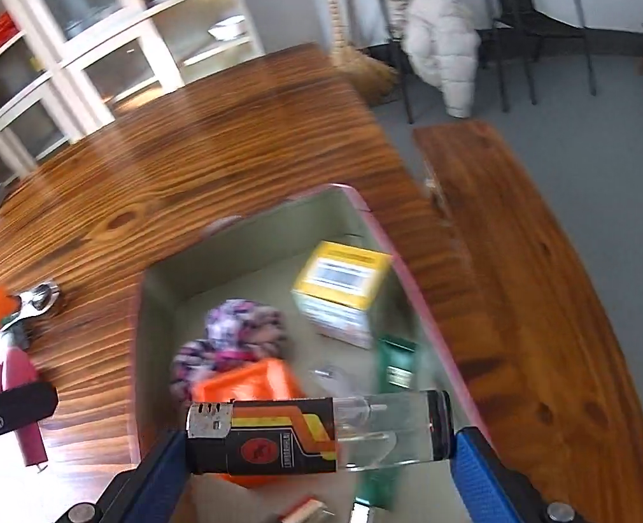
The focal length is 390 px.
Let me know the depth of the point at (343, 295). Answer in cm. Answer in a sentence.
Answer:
The point at (343, 295) sits 22.3 cm from the camera.
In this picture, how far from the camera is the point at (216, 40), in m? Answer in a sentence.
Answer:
In this image, the depth of the point at (216, 40) is roughly 1.582 m.
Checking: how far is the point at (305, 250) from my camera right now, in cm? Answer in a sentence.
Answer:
In camera coordinates, the point at (305, 250) has a depth of 32.8 cm.
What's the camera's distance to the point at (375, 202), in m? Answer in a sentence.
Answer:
From where the picture was taken, the point at (375, 202) is about 0.353 m away.
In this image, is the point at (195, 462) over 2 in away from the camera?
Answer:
yes
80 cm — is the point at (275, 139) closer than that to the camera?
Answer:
yes
